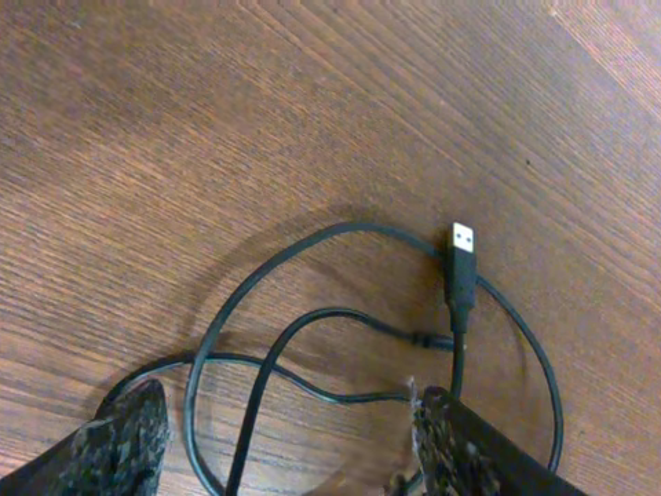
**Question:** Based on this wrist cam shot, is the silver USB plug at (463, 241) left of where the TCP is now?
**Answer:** no

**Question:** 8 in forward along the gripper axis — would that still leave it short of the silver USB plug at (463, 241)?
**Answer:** no

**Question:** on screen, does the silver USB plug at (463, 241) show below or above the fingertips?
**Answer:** above

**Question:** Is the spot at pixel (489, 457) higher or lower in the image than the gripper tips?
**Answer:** lower

